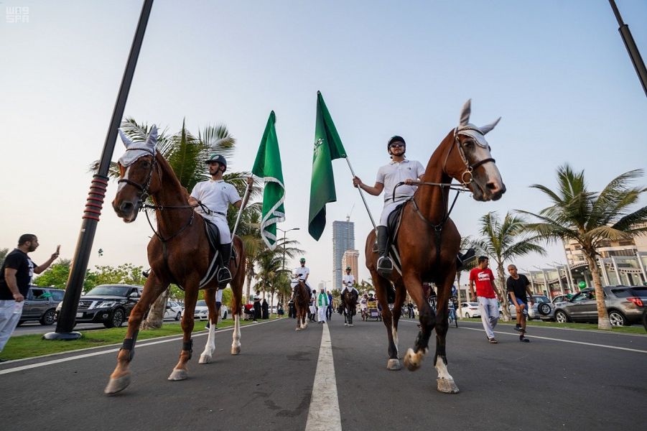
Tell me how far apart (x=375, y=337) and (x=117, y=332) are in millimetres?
7750

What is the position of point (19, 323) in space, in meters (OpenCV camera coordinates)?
(-14.82, 5.27, 15.70)

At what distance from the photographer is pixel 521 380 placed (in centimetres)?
361

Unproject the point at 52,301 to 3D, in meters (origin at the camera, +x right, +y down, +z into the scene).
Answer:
(-13.66, 4.32, 16.19)

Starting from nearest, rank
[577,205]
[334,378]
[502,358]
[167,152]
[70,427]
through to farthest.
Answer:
[70,427] → [334,378] → [502,358] → [167,152] → [577,205]

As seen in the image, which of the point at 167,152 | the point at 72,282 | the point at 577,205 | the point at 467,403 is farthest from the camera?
the point at 577,205

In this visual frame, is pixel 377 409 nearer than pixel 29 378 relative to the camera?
Yes

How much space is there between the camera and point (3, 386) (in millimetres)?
3236

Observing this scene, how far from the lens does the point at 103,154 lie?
807 centimetres

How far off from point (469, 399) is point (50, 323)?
20.5m

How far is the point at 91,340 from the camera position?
7672mm

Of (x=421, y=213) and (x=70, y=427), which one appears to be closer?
(x=70, y=427)

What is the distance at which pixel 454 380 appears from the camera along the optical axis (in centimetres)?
366

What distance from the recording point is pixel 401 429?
213 cm

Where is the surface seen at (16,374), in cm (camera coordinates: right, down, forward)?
(-359, 186, 377)

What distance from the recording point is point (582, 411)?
2490mm

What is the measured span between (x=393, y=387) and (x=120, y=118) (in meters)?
8.99

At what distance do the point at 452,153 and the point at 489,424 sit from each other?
2551mm

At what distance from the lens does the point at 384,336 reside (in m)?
9.09

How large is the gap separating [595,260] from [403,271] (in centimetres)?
1744

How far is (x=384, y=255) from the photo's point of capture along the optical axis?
421cm

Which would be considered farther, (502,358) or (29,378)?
(502,358)

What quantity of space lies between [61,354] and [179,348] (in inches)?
70.4
